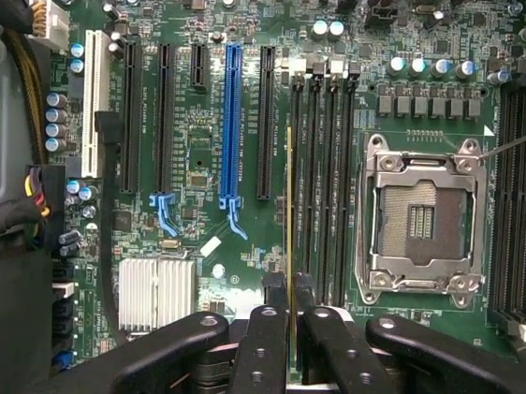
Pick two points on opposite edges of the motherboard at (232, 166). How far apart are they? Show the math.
True span ≈ 26.4 cm
Edges: (66, 169), (496, 162)
Apparent span = √((496 - 66)² + (169 - 162)²) = 430 px
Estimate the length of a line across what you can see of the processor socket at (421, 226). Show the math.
True span ≈ 8.3 cm
Edges: (419, 292), (424, 154)
Apparent span = √((424 - 419)² + (292 - 154)²) = 138 px
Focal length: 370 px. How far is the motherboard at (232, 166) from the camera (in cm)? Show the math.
Depth = focal length · true span / apparent span = 370 · 26.4 / 430 = 22.7 cm
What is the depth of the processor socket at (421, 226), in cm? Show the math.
Depth = focal length · true span / apparent span = 370 · 8.3 / 138 = 22.3 cm
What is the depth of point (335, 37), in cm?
22.0
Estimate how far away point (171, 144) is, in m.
0.228
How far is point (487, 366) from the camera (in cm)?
8.1
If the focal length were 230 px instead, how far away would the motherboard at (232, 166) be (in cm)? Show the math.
Depth = focal length · true span / apparent span = 230 · 26.4 / 430 = 14.1 cm
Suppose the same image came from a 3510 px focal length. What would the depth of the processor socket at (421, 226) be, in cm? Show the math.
Depth = focal length · true span / apparent span = 3510 · 8.3 / 138 = 211.1 cm
